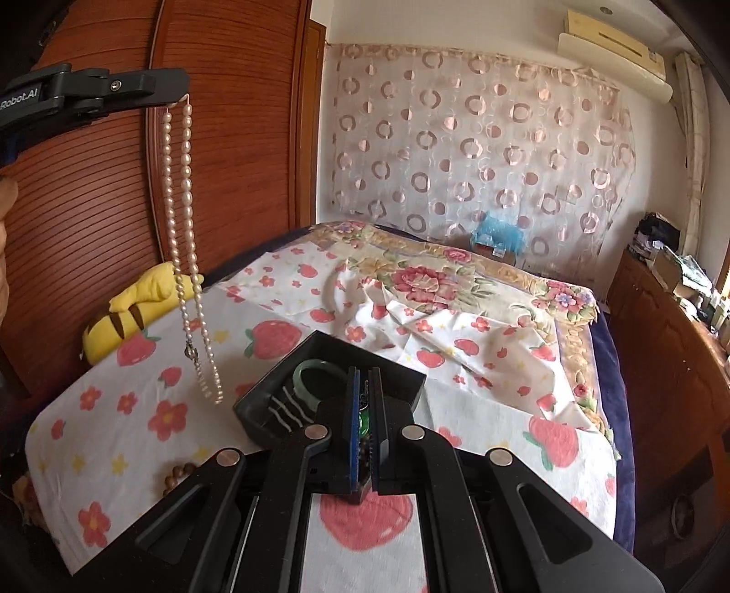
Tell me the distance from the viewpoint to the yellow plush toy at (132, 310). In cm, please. about 51.5 cm
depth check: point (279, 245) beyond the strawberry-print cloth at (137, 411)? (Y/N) Y
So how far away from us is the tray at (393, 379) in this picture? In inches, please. about 10.5 in
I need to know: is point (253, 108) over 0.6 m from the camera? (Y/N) Y
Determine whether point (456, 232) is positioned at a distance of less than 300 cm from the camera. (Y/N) Y
